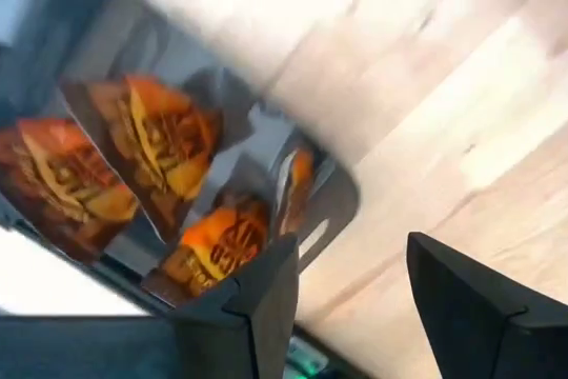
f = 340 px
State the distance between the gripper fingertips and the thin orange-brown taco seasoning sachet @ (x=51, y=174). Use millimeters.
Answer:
175
